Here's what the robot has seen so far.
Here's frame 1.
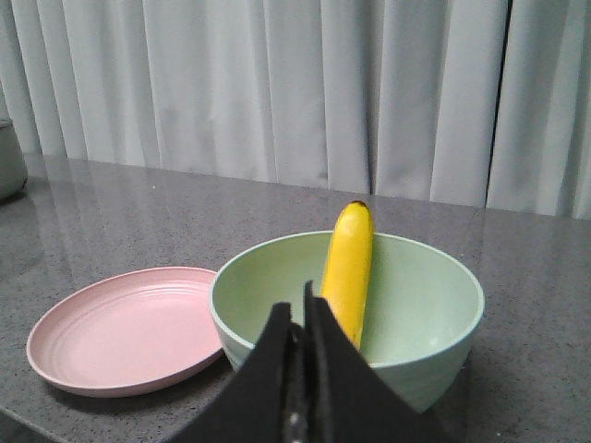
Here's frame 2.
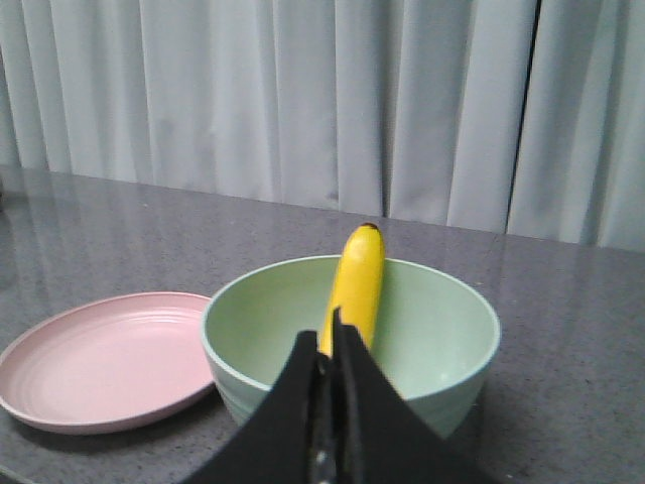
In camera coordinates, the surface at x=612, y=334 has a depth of 0.499 m.
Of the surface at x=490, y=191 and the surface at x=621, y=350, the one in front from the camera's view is the surface at x=621, y=350.
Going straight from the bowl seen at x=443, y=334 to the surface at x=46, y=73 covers 1.099 m.
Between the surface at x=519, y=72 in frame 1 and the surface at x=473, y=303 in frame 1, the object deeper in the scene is the surface at x=519, y=72 in frame 1.
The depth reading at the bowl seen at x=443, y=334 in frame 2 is 0.392 m.
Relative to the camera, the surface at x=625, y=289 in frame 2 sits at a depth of 0.592 m.
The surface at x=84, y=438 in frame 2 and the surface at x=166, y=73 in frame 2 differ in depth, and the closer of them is the surface at x=84, y=438 in frame 2.
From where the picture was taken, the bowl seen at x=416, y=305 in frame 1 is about 0.401 m away.
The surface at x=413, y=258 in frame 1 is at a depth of 0.406 m.
